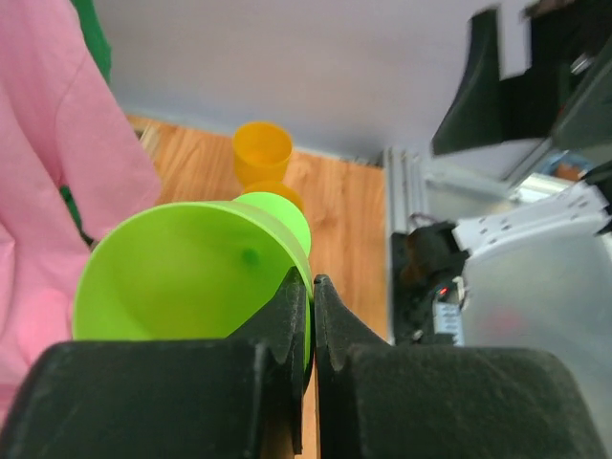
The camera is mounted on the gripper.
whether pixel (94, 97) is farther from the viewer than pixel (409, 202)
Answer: No
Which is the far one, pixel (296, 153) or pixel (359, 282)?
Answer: Pixel (296, 153) is further.
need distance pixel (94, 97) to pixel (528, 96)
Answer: It comes to 343 mm.
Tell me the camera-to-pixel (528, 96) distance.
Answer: 271 mm.
